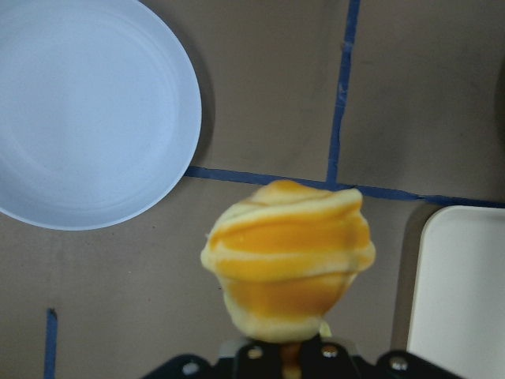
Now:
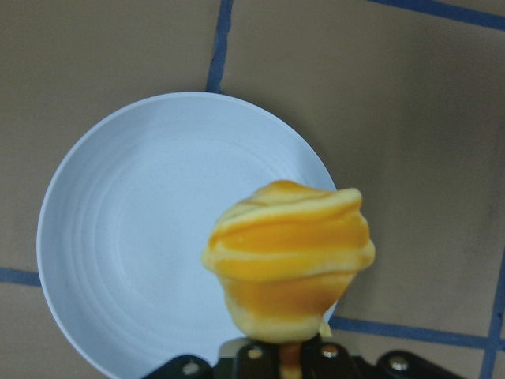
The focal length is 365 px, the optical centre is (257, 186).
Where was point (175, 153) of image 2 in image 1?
[51, 33]
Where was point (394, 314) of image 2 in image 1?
[246, 164]
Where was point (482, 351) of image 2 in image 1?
hidden
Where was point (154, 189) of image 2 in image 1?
[37, 64]
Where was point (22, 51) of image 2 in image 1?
out of view
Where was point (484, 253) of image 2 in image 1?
[318, 112]
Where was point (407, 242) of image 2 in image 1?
[252, 104]
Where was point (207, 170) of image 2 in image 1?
[79, 46]
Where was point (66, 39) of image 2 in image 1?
out of view
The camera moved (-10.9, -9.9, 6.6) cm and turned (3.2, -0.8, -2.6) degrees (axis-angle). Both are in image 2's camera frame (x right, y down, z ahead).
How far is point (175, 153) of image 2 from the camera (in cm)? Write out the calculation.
In image 1: (51, 33)
Lens distortion: small
With the camera's turn undone = (51, 33) rotated by (-3.2, 0.8, 2.6) degrees = (69, 49)
Shift in x = 69 - 175 = -106 px
Pixels from centre = 69 - 257 = -188 px
Depth = (focal length * move right - pixels from centre * move ahead) / shift = (365 * (-10.9) - (-188) * 6.6) / (-106) = (-3978.5 - (-1240.8)) / (-106) = -2737.7 / (-106) = 25.8 cm
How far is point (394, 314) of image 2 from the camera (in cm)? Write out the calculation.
In image 1: (246, 164)
Lens distortion: small
With the camera's turn undone = (246, 164) rotated by (-3.2, 0.8, 2.6) degrees = (252, 184)
Shift in x = 252 - 394 = -142 px
Pixels from centre = 252 - 257 = -5 px
Depth = (focal length * move right - pixels from centre * move ahead) / shift = (365 * (-10.9) - (-5) * 6.6) / (-142) = (-3978.5 - (-33)) / (-142) = -3945.5 / (-142) = 27.8 cm
